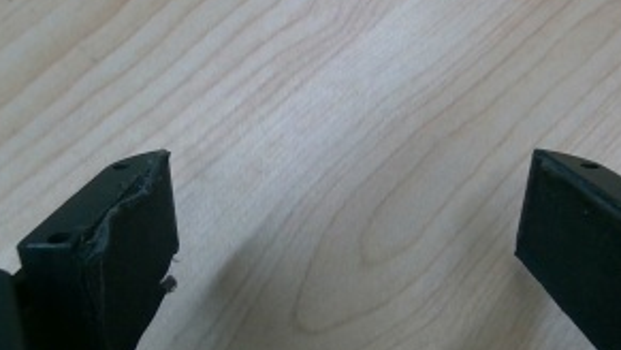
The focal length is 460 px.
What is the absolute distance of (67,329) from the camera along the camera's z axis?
6.1cm

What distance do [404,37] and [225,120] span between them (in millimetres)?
56

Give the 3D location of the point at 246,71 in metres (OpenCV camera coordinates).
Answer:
(-0.018, -0.030, 0.134)

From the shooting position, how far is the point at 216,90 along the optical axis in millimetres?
133

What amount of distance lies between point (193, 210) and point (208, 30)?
0.189ft

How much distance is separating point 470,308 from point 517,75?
6.3 centimetres

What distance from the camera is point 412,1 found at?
137 millimetres

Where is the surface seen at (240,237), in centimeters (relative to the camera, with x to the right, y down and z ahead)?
(-1.7, 1.6, 11.4)

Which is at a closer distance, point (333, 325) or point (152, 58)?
point (333, 325)

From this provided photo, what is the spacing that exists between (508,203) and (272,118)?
0.210 ft

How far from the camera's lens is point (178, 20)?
0.14m

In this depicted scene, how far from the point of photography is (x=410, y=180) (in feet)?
0.38

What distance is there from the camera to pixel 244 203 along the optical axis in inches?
4.63

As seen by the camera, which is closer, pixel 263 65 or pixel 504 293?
pixel 504 293

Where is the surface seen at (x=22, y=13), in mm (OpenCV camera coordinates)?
(-95, -53, 155)

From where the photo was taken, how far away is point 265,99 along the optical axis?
0.13 meters

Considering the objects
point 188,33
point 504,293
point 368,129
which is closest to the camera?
point 504,293

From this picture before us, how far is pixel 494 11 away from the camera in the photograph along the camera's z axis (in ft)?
0.43

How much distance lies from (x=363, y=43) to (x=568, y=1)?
0.06 metres

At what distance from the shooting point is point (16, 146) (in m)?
0.13

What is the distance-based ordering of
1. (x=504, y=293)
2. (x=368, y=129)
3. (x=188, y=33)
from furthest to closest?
(x=188, y=33) → (x=368, y=129) → (x=504, y=293)

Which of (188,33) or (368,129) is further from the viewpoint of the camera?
(188,33)
